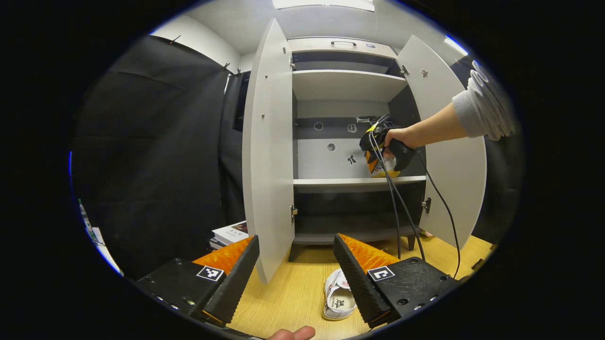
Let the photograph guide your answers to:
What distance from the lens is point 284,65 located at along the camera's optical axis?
1.177ft

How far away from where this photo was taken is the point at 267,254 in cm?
24.1

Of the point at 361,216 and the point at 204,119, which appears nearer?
the point at 361,216

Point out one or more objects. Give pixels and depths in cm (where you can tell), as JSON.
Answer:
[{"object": "shoe cabinet", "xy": [344, 85], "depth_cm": 53.1}, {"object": "wooden floor", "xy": [293, 293]}]

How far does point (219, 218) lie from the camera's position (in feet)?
2.56

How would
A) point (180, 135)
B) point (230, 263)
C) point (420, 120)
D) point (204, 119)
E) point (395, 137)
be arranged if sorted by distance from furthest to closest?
point (204, 119)
point (180, 135)
point (420, 120)
point (395, 137)
point (230, 263)

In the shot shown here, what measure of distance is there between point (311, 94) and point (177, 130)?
701mm

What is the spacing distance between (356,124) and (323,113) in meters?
0.17

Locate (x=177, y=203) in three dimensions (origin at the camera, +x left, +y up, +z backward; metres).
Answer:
(0.608, -0.174, -0.543)

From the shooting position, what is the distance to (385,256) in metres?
0.09

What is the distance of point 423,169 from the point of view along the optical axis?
0.41m

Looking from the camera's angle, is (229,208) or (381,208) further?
(229,208)

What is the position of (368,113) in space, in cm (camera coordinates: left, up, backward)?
(-34.0, 33.4, -65.3)

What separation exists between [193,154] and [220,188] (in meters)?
0.29

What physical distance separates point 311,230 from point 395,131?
16.85 inches

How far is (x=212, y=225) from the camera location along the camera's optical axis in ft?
2.40

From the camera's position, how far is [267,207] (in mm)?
261

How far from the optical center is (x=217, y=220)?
771 millimetres
